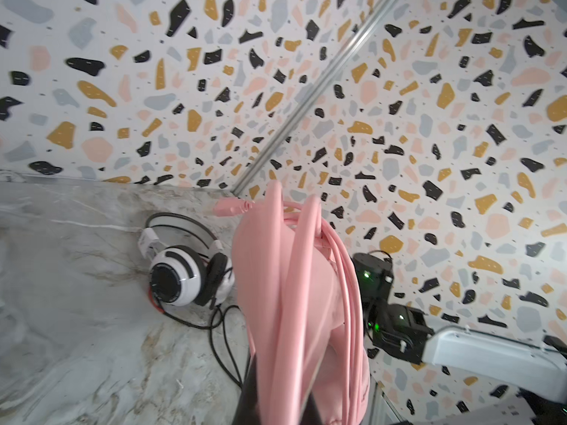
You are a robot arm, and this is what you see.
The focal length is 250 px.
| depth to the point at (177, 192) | 69 centimeters |
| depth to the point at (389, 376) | 78 centimeters |
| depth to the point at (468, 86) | 69 centimeters |
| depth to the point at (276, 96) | 73 centimeters |
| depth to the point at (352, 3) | 66 centimeters |
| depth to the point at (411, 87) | 74 centimeters |
